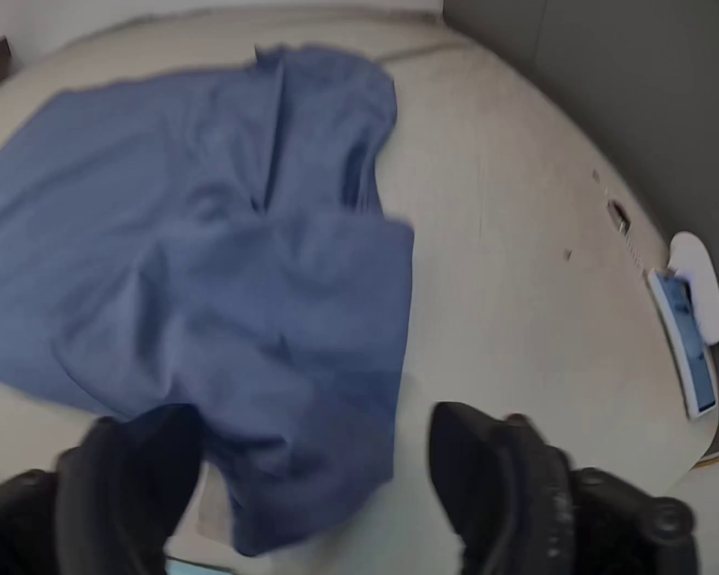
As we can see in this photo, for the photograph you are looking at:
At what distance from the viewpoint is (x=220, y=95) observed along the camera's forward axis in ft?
1.009

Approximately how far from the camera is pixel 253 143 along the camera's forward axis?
0.259 meters

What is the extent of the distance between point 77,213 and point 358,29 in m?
0.738

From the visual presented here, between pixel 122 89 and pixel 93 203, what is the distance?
1.009 feet

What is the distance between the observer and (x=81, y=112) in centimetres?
29.3

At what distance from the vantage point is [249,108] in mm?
293

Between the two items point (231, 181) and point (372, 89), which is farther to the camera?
point (372, 89)

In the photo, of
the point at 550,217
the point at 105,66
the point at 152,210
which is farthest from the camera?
the point at 105,66

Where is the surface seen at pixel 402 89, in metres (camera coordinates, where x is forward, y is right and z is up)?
(0.379, 0.069, 0.277)

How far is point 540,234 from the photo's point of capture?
0.265 meters

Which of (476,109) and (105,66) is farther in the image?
(105,66)

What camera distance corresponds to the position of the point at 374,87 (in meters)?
0.341

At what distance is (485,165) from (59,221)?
43.8 cm

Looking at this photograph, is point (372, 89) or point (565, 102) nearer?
point (372, 89)

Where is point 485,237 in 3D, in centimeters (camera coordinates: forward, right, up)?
(25.2, 10.9, 4.1)

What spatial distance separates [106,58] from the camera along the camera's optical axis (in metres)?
0.464

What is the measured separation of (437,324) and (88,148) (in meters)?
0.413

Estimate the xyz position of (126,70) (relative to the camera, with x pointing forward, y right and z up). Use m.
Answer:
(0.395, -0.457, 0.439)

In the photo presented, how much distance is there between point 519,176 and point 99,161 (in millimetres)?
463

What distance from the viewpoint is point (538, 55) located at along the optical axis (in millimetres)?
470

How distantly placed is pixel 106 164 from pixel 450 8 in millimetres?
1265

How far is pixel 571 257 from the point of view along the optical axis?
25.9 centimetres

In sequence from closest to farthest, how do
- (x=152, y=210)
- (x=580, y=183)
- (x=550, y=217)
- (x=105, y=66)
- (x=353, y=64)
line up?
(x=152, y=210) → (x=550, y=217) → (x=580, y=183) → (x=353, y=64) → (x=105, y=66)
